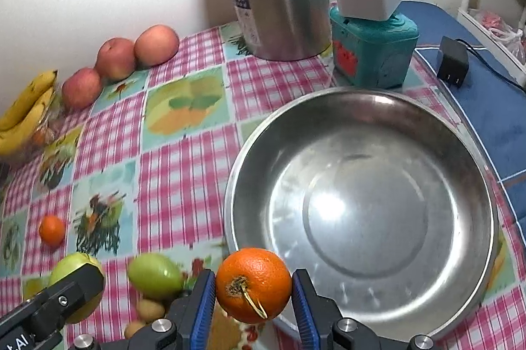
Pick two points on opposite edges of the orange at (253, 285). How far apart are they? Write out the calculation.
Real size ~ 3.6 cm
Endpoints: (253, 247), (253, 324)
Size in pixels = 324 - 247 = 77 px
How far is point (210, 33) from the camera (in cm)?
37.1
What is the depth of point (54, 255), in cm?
27.6
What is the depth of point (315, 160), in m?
0.238
